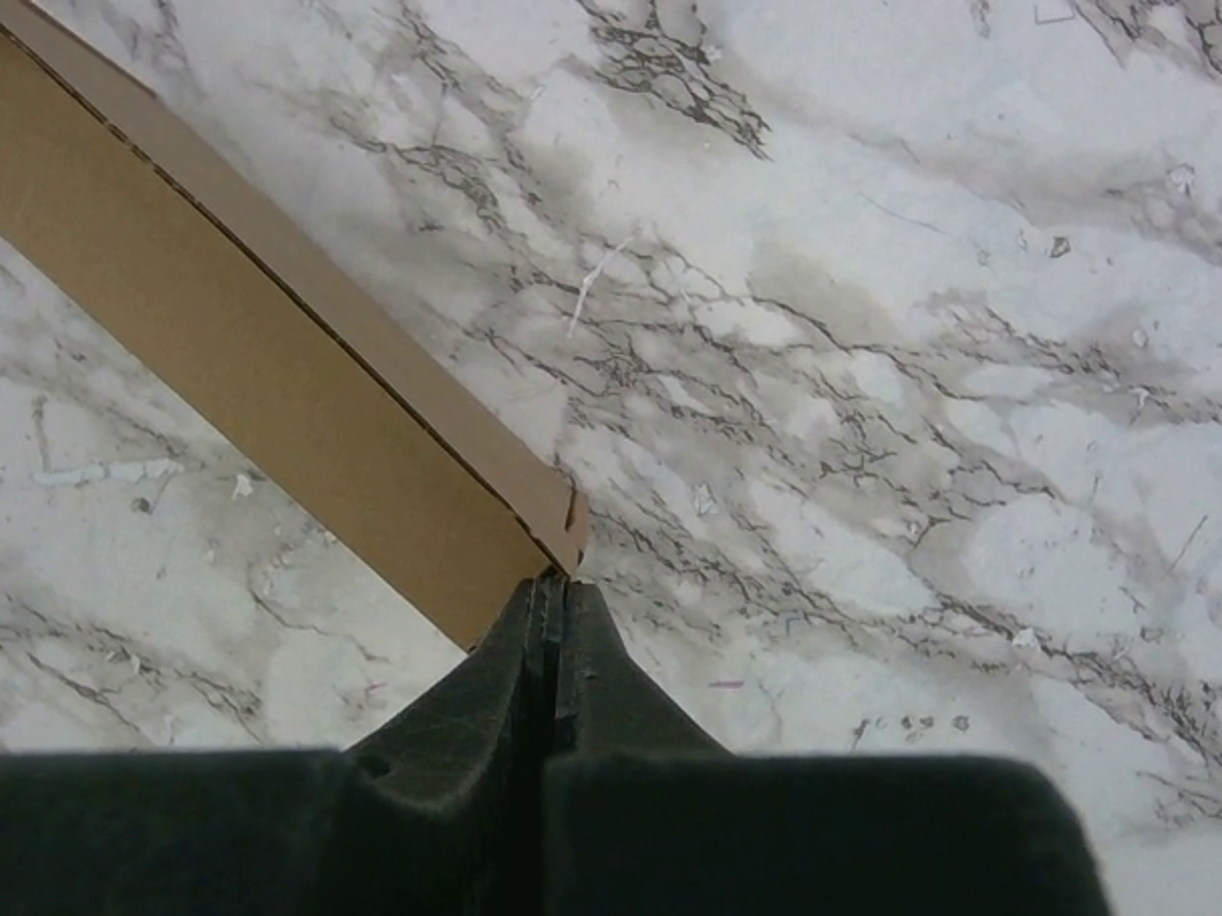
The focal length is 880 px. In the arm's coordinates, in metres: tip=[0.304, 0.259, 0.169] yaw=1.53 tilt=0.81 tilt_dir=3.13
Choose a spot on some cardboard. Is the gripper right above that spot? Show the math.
Cardboard: pixel (31, 125)
Going straight down, the gripper lands at: (597, 515)
Offset right in the picture ≈ -0.099 m
Offset up in the picture ≈ 0.086 m
Picture right, in the arm's axes = (cos(yaw), sin(yaw)) = (cos(1.53), sin(1.53)) = (0.041, 0.999)
Picture up, in the arm's axes = (-sin(yaw), cos(yaw)) = (-0.999, 0.041)
Move = offset right * picture right + offset up * picture up = -0.099 * (0.041, 0.999) + 0.086 * (-0.999, 0.041) = (-0.090, -0.095) m
Target = tip + move = (0.304, 0.259) + (-0.090, -0.095) = (0.214, 0.164) m
Distance to move = sqrt((-0.090)^2 + (-0.095)^2) = 0.131 m
Lined up (within 0.02 m)? 0.131 >= 0.02, so no
